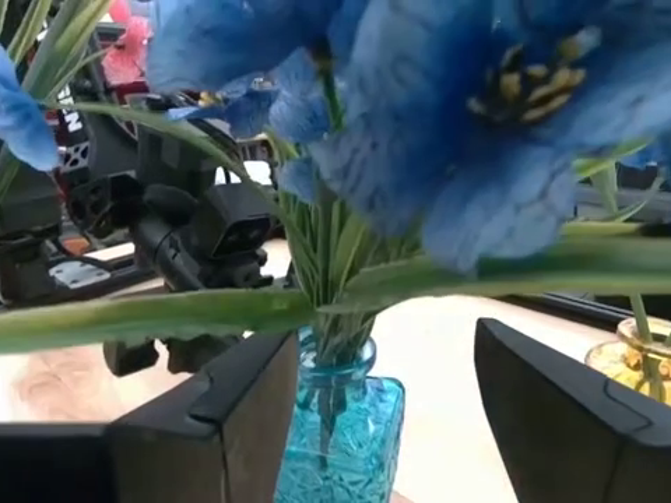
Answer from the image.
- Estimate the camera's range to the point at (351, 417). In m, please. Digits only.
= 0.188
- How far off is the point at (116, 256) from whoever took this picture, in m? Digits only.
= 0.663
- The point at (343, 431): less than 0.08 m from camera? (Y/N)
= N
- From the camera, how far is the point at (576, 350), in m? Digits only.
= 0.425
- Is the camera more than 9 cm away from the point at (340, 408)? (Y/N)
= Y
